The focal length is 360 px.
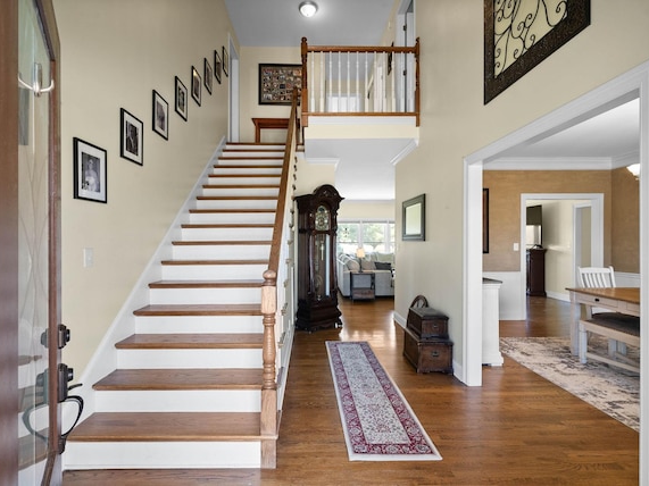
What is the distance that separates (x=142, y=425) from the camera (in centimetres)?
207

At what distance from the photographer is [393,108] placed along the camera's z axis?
445 centimetres

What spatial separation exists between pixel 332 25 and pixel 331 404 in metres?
6.25

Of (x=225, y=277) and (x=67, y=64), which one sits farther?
(x=225, y=277)

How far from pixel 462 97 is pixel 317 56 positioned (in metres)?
4.88

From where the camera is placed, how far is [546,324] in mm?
5534

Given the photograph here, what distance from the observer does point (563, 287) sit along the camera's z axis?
7.90m

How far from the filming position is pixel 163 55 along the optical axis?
10.9 ft

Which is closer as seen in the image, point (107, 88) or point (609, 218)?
point (107, 88)

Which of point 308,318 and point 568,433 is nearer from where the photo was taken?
point 568,433

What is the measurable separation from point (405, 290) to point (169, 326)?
3.32 metres

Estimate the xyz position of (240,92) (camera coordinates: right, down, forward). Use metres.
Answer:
(-1.69, -3.01, 7.10)

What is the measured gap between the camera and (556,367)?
11.9 feet

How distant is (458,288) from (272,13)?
547 cm

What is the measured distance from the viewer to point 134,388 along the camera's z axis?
2198mm

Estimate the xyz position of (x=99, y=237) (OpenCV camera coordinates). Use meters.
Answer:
(-1.49, -0.03, 2.32)

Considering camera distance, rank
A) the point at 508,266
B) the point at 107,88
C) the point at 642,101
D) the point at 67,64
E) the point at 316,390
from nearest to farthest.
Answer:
the point at 642,101 < the point at 67,64 < the point at 107,88 < the point at 316,390 < the point at 508,266

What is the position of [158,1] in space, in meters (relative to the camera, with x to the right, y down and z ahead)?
(-1.51, -2.19, 3.20)

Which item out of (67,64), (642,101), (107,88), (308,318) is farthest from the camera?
(308,318)

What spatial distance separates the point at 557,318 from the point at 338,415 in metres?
4.99

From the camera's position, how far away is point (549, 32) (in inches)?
81.2

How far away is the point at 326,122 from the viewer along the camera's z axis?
425 cm

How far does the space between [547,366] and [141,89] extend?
4570mm
